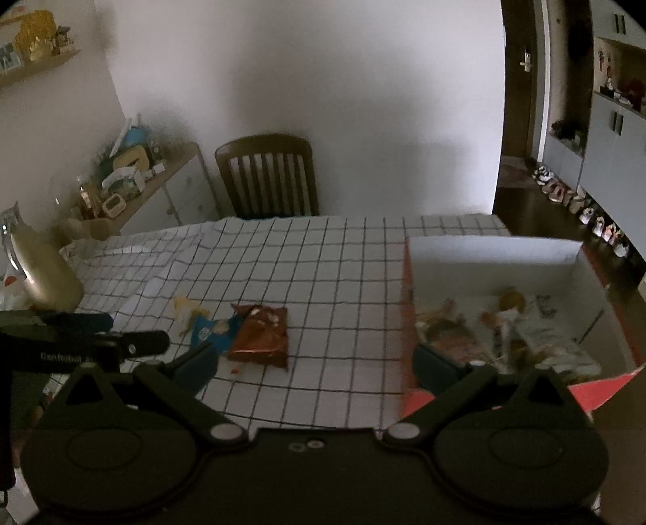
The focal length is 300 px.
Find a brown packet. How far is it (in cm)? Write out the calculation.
Location: (261, 341)
Edges: (257, 363), (262, 305)
Span in the image = sqrt((262 - 257)^2 + (363 - 305)^2) = 58 px
Actual span ≈ 7.5 cm
Distance from the camera = focal length * actual span / span in the image = 300 * 7.5 / 58 = 38.8 cm
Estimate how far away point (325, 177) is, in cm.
120.4
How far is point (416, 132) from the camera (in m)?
1.009
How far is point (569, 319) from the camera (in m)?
0.322
